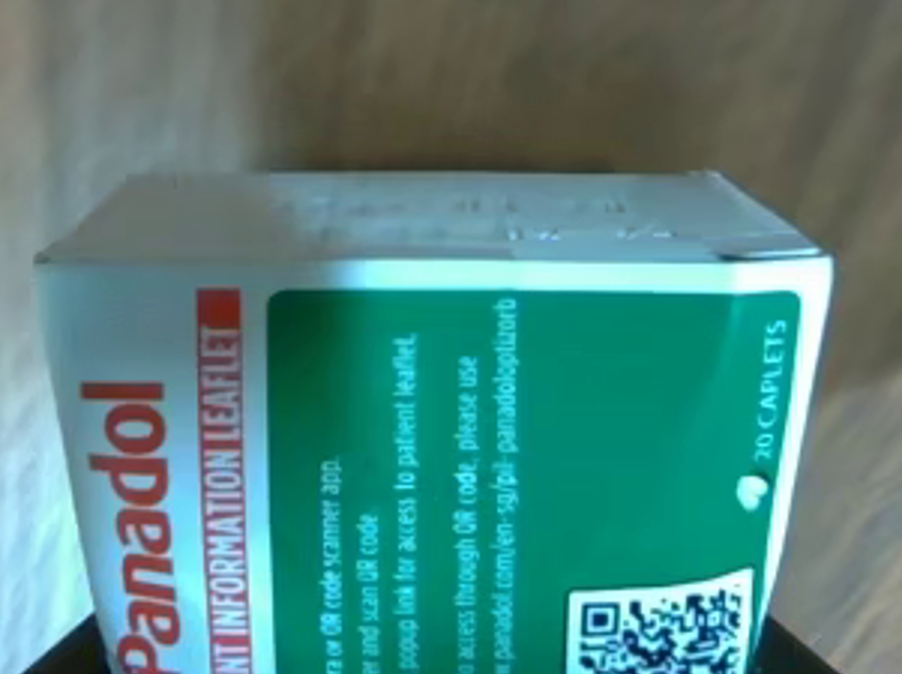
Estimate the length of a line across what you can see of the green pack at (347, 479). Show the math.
True span ≈ 4.7 cm
Edges: (73, 479), (792, 479)
Span in the image = 792 - 73 = 719 px
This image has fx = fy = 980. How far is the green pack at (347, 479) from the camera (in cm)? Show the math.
Distance = focal length · true span / span in the image = 980 · 4.7 / 719 = 6.4 cm
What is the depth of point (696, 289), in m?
0.06
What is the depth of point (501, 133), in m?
0.09
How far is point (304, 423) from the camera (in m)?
0.06
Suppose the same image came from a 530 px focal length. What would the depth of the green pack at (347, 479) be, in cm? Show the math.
Distance = focal length · true span / span in the image = 530 · 4.7 / 719 = 3.5 cm
